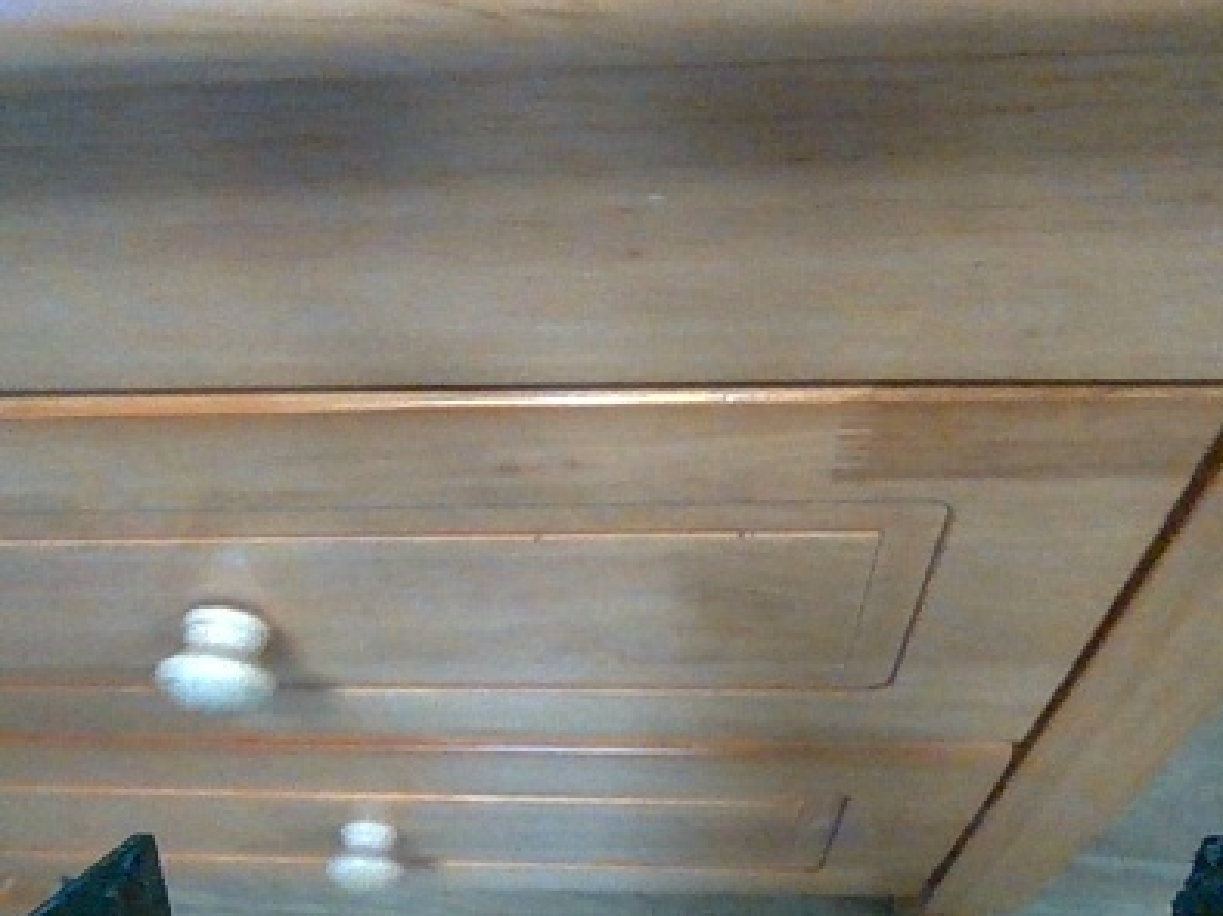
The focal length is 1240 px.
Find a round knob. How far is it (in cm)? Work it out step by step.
Location: (218, 678)
Edge pixels: (166, 659), (259, 659)
Span in the image = 259 - 166 = 93 px
Real span ≈ 1.8 cm
Depth = focal length × real span / span in the image = 1240 × 1.8 / 93 = 24.0 cm
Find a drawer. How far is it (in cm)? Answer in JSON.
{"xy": [867, 824], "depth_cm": 37.2}
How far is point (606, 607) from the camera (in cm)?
24.7
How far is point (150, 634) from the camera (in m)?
0.268
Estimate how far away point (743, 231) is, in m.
0.153
